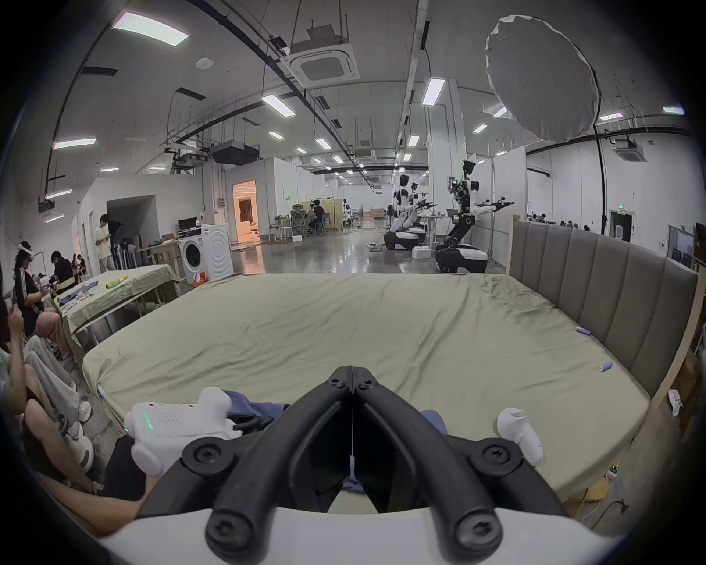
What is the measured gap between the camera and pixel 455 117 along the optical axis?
176.20 inches

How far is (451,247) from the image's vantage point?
2.524 meters

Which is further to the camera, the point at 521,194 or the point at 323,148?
the point at 323,148

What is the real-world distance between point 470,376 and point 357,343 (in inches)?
12.31

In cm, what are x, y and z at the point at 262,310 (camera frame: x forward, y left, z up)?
(79.1, 36.5, -11.1)

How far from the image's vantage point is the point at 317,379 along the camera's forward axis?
1.438ft

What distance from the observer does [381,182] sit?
292.25 inches

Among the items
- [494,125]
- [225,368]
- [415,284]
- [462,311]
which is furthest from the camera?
[494,125]

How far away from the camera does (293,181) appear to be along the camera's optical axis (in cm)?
744.6

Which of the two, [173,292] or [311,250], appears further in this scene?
[311,250]

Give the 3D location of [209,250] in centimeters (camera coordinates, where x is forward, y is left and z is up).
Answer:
(248.7, 201.5, 45.6)

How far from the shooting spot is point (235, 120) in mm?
5504

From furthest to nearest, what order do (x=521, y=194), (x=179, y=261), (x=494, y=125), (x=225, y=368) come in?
(x=494, y=125) > (x=179, y=261) > (x=521, y=194) > (x=225, y=368)

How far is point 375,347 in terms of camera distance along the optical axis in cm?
55.2

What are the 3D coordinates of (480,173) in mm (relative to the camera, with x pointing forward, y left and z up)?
(3067, -2366, 2014)

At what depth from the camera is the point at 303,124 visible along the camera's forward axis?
651.1cm

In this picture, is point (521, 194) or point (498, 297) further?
point (521, 194)

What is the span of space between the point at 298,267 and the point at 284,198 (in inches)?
197.84

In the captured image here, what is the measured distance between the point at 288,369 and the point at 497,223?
3.610 meters

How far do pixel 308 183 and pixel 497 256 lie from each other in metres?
7.364

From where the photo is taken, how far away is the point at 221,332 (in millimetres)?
628

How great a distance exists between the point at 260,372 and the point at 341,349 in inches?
8.66

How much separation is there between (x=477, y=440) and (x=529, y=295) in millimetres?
837
